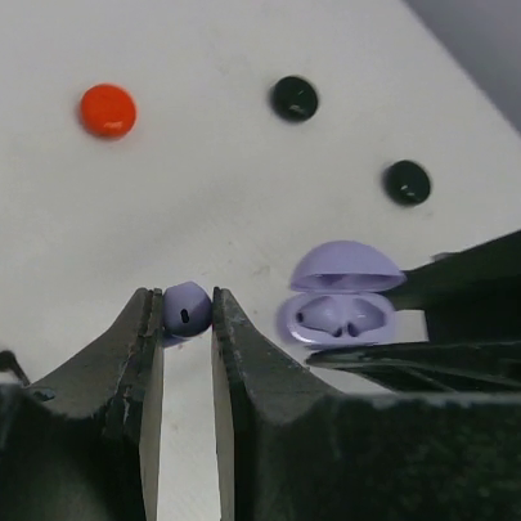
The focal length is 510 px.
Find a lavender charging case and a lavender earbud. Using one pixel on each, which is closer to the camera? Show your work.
Lavender charging case: at (340, 275), depth ≈ 19.3 cm
Lavender earbud: at (185, 304), depth ≈ 14.6 cm
Depths: 14.6 < 19.3
Closer to the camera: lavender earbud
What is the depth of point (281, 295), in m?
0.44
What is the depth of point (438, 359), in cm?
20.4
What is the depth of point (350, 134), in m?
0.53
